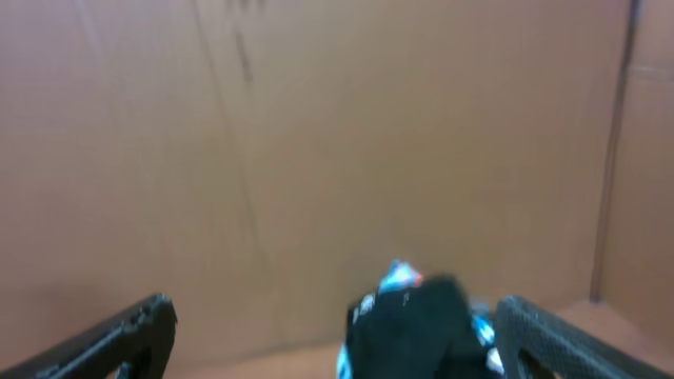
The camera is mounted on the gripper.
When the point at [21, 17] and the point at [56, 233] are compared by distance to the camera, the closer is the point at [21, 17].
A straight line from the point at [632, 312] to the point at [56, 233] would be 1059 millimeters long.
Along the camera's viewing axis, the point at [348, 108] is 545 millimeters out.
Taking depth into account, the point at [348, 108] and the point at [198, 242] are 349 millimeters apart.
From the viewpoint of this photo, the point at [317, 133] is 554 millimeters away.
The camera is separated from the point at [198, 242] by 603 millimeters.
